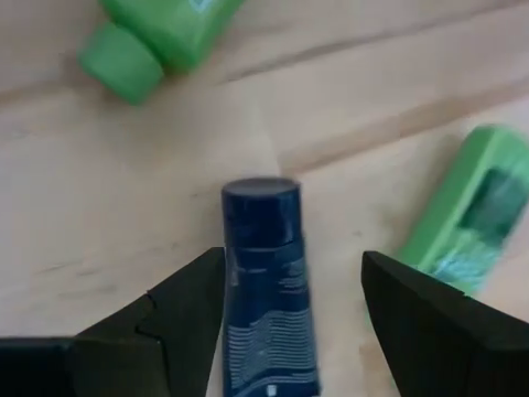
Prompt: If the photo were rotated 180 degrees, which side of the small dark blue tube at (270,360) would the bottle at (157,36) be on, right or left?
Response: right

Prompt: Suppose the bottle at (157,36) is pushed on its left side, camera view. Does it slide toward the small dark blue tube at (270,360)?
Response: yes

